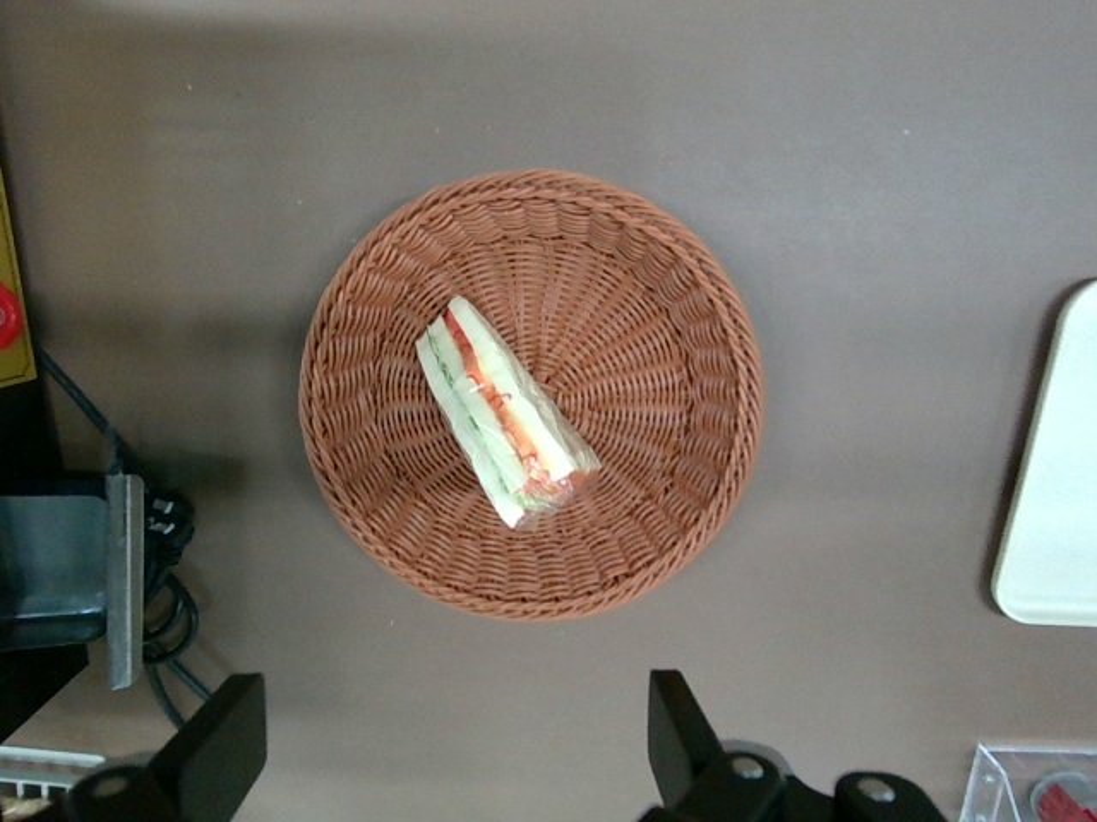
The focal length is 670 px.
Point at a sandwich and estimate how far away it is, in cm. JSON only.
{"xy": [506, 416], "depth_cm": 37.6}
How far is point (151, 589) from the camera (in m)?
0.49
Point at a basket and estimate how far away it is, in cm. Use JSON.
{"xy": [679, 444], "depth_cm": 47.1}
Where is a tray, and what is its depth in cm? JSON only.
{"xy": [1056, 480], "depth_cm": 49.1}
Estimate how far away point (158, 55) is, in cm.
41.6
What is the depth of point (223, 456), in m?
0.48
